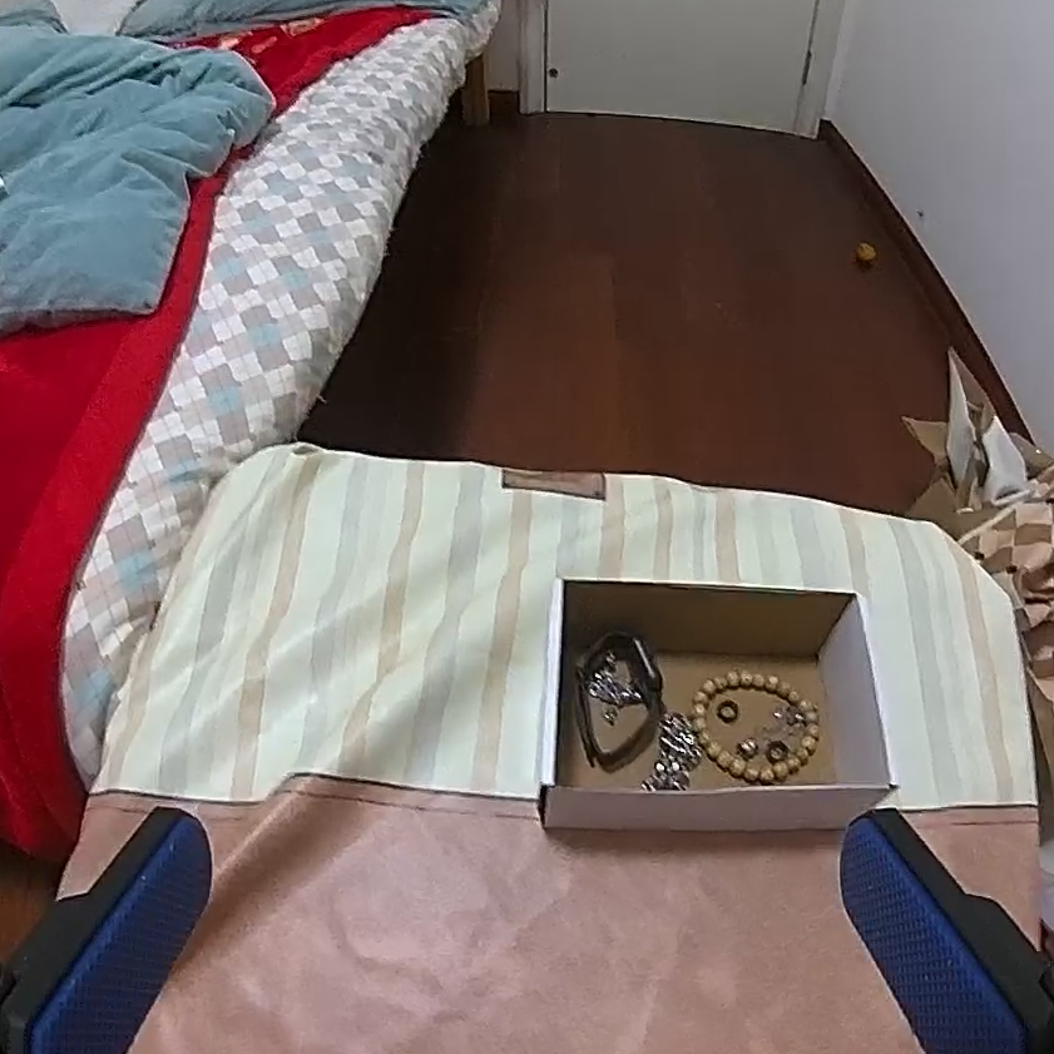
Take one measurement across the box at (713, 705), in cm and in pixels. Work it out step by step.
Real size ~ 19.3 cm
Edge pixels: (543, 704), (877, 707)
Size in pixels = sqrt((877 - 543)**2 + (707 - 704)**2) = 334 px
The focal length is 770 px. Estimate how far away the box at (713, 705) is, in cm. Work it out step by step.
Depth = focal length * real size / size in pixels = 770 * 19.3 / 334 = 44.5 cm
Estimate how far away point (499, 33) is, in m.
1.826
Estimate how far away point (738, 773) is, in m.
0.421
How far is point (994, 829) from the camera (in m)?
0.396
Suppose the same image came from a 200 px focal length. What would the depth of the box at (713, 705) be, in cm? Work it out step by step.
Depth = focal length * real size / size in pixels = 200 * 19.3 / 334 = 11.6 cm
